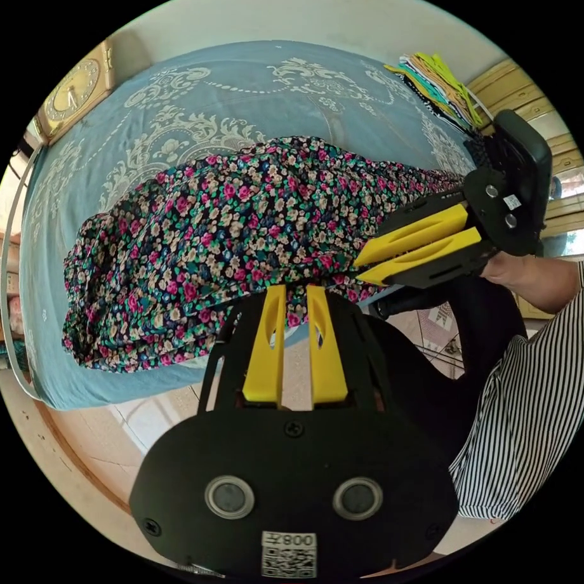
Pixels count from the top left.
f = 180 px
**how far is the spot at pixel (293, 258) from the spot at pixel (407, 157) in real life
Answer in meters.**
0.431

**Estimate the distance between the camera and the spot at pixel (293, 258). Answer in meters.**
0.246

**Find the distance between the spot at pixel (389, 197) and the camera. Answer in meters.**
0.271

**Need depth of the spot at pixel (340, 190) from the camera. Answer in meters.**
0.253

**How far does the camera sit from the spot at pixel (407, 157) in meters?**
0.323

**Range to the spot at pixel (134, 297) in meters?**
0.193

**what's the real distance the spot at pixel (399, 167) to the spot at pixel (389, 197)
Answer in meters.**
0.088

